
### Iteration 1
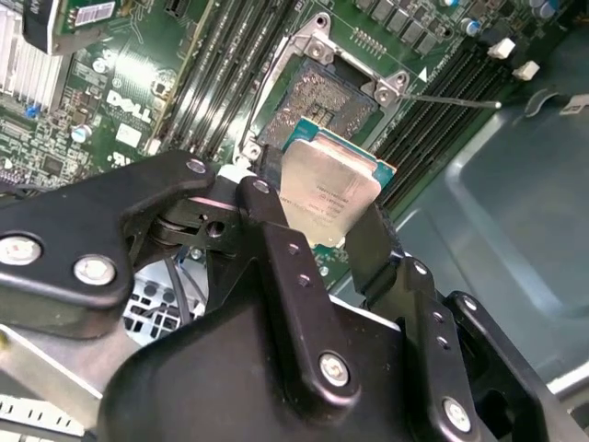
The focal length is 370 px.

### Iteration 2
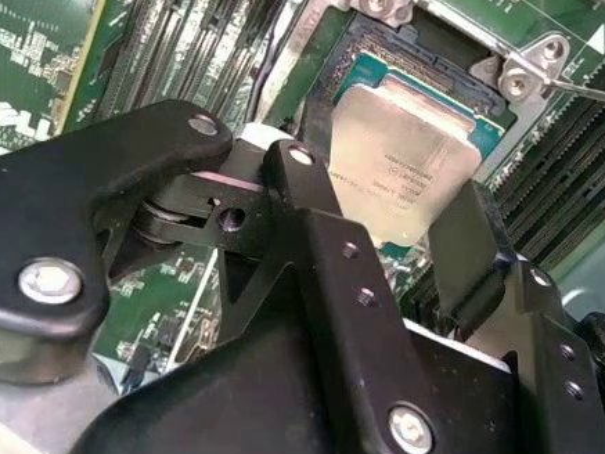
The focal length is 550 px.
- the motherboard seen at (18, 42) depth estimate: 156 mm
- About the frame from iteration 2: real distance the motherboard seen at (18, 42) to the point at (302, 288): 123 mm
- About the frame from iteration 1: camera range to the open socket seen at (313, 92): 212 mm
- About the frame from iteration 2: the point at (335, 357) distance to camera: 69 mm
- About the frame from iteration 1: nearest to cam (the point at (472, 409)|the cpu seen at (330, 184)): the point at (472, 409)
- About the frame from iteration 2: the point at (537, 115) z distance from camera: 157 mm
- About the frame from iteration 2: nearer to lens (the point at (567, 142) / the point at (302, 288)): the point at (302, 288)
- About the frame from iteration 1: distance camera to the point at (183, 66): 200 mm
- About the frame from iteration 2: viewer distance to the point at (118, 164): 87 mm
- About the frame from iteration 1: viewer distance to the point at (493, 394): 93 mm
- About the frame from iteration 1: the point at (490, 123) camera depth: 226 mm
